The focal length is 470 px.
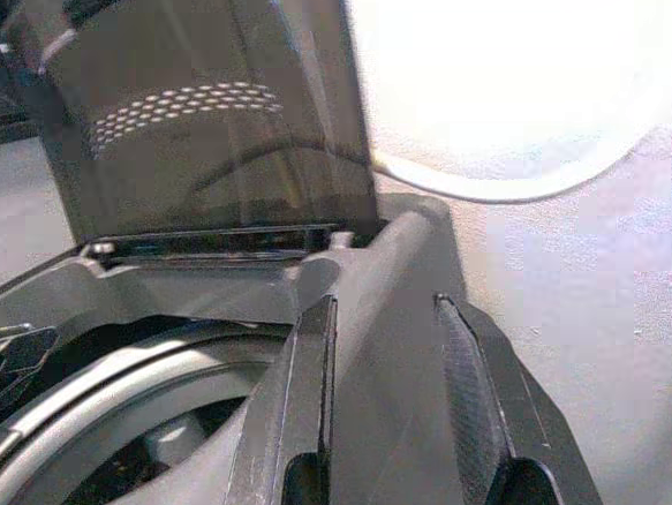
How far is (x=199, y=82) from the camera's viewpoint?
38.7 centimetres

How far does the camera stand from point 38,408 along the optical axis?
44.1 centimetres

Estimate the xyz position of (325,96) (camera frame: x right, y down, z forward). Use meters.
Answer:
(-0.008, -0.118, 0.352)

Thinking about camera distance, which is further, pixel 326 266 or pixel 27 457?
pixel 27 457

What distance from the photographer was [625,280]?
17.70 inches

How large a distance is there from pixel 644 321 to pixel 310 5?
0.421 meters

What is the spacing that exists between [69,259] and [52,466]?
20.4 centimetres

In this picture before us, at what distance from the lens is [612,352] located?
47.8 centimetres

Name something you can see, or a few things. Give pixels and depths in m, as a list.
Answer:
- dark lid (212, 115): 0.401 m

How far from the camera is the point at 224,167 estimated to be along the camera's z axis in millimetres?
429

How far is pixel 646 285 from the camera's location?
1.450 feet

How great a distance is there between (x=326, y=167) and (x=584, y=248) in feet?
0.897

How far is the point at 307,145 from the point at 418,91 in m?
0.181

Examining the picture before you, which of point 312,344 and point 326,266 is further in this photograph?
point 326,266

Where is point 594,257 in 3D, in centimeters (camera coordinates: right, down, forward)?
(25.3, 0.5, 45.5)

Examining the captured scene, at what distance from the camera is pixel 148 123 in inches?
17.54

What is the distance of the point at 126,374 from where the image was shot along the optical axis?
20.40 inches

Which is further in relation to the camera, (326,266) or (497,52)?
(497,52)
